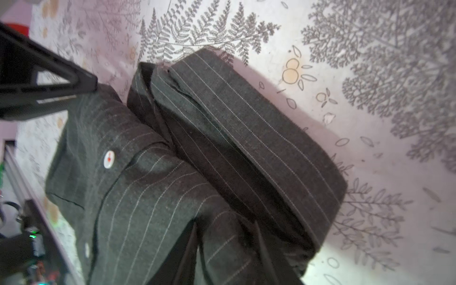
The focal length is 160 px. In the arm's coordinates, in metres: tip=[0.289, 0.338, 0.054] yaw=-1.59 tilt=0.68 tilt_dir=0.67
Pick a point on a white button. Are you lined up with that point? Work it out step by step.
White button: pixel (110, 156)
Going straight down, the gripper lands at: (246, 207)
Gap right in the picture: about -0.086 m
Gap up in the picture: about 0.039 m
Picture right, in the arm's axes = (cos(yaw), sin(yaw)) = (cos(-1.59), sin(-1.59)) = (-0.019, -1.000)
Picture up, in the arm's axes = (-sin(yaw), cos(yaw)) = (1.000, -0.019)
Move = gap right * picture right + gap up * picture up = -0.086 * (-0.019, -1.000) + 0.039 * (1.000, -0.019) = (0.041, 0.085) m
Target = tip + move = (0.289, 0.338) + (0.041, 0.085) = (0.330, 0.423) m
Length of the move = sqrt(0.041^2 + 0.085^2) = 0.094 m
Lined up (within 0.02 m)? 0.094 >= 0.02, so no
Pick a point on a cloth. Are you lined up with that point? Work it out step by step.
Cloth: pixel (206, 147)
Going straight down, the gripper lands at: (246, 207)
Gap right in the picture: about -0.027 m
Gap up in the picture: about 0.045 m
Picture right, in the arm's axes = (cos(yaw), sin(yaw)) = (cos(-1.59), sin(-1.59)) = (-0.019, -1.000)
Picture up, in the arm's axes = (-sin(yaw), cos(yaw)) = (1.000, -0.019)
Move = gap right * picture right + gap up * picture up = -0.027 * (-0.019, -1.000) + 0.045 * (1.000, -0.019) = (0.046, 0.026) m
Target = tip + move = (0.289, 0.338) + (0.046, 0.026) = (0.335, 0.364) m
Length of the move = sqrt(0.046^2 + 0.026^2) = 0.053 m
Lined up (within 0.02 m)? 0.053 >= 0.02, so no
